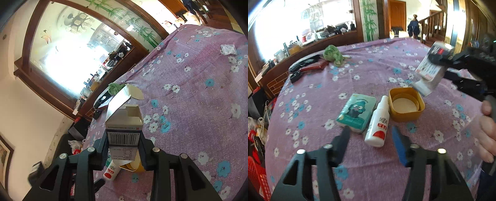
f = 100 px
<question>Does the open white cardboard box @ (124, 133) appear closer to the camera than point (195, 118) in this picture?
(A) No
(B) Yes</question>
<answer>B</answer>
<question>Point (61, 141) is how far from the camera?
(A) 122cm
(B) 456cm
(C) 189cm
(D) 294cm</question>
<answer>A</answer>
<question>Between point (81, 75) and point (46, 102), how much farther out is the latter?
(A) 44cm
(B) 23cm
(C) 88cm
(D) 173cm</question>
<answer>B</answer>
<question>Guess how far point (119, 183) is from the lens.
(A) 17cm
(B) 49cm
(C) 10cm
(D) 29cm</question>
<answer>A</answer>
<question>Please report the distance between the lens and point (76, 93).
(A) 132cm
(B) 261cm
(C) 185cm</question>
<answer>A</answer>
<question>what depth is point (90, 119) at
(A) 256cm
(B) 42cm
(C) 77cm
(D) 140cm</question>
<answer>D</answer>
